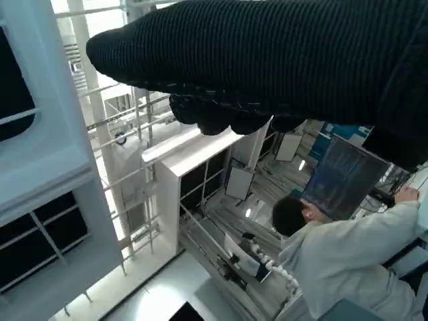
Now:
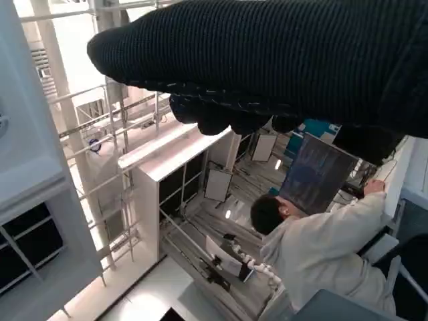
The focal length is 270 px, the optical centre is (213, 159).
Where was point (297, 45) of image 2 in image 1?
on the gripper
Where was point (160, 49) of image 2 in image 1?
on the gripper
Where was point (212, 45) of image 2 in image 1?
on the gripper
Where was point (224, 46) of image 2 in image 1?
on the gripper
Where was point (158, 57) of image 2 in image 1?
on the gripper
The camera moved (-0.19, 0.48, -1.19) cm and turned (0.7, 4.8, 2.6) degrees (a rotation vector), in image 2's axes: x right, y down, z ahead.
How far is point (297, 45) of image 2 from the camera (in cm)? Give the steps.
Same point in image 1: it moves with the camera, so can't triangulate
Depth ≈ 5.9 cm
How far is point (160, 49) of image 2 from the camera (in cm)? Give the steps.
Same point in image 1: it moves with the camera, so can't triangulate
Depth ≈ 7.5 cm
